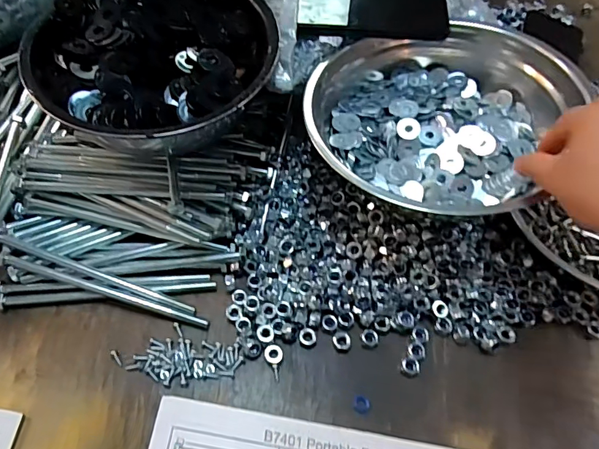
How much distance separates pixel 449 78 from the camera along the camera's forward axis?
519mm

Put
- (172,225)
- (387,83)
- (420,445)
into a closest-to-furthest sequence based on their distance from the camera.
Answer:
(420,445)
(172,225)
(387,83)

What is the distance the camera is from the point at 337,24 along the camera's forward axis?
0.48 meters

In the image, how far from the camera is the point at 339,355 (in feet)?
1.42

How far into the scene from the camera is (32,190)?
454 millimetres

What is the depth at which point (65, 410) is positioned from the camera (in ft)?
1.27

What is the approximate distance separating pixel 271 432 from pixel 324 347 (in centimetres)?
8.9

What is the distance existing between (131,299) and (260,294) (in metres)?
0.13

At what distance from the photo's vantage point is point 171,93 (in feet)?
1.33

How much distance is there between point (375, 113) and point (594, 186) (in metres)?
0.24

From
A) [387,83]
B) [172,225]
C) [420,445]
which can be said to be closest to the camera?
[420,445]

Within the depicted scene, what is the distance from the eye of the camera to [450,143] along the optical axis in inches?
18.10

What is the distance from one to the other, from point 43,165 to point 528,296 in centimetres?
50.1

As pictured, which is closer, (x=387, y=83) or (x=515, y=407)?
(x=515, y=407)

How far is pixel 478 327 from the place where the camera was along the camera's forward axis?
44.9 centimetres

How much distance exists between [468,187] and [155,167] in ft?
1.00

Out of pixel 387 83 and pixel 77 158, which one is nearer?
pixel 77 158

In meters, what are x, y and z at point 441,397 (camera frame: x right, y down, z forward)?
(0.126, 0.155, 0.422)

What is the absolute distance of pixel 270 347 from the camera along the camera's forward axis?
0.42m

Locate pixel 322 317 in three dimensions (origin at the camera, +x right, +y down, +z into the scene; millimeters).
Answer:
(21, 89, 441)

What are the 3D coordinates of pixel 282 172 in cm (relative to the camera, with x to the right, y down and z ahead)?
(-1.9, -5.8, 50.7)

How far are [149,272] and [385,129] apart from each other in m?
0.28
